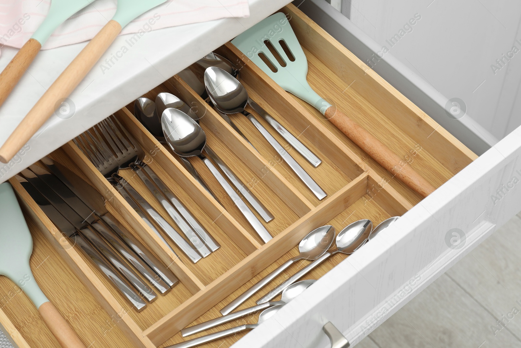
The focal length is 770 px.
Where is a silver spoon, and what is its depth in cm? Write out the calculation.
Position in the image: (194, 146)
Endpoints: (165, 110), (269, 239)
Apparent size = √((269 - 165)² + (239 - 110)²) = 166 px
Real size ≈ 18.5 cm
Depth = focal length × real size / apparent size = 770 × 18.5 / 166 = 85.8 cm
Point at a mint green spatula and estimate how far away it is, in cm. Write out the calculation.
Position in the image: (293, 78)
Endpoints: (252, 27), (424, 196)
Apparent size = √((424 - 252)² + (196 - 27)²) = 241 px
Real size ≈ 27.9 cm
Depth = focal length × real size / apparent size = 770 × 27.9 / 241 = 89.1 cm
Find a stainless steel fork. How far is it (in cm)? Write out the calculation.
Position in the image: (121, 156)
Endpoints: (92, 128), (203, 255)
Apparent size = √((203 - 92)² + (255 - 128)²) = 169 px
Real size ≈ 18.8 cm
Depth = focal length × real size / apparent size = 770 × 18.8 / 169 = 85.7 cm
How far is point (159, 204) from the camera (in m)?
0.84
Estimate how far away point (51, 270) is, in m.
0.81
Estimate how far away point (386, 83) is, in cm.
83.1
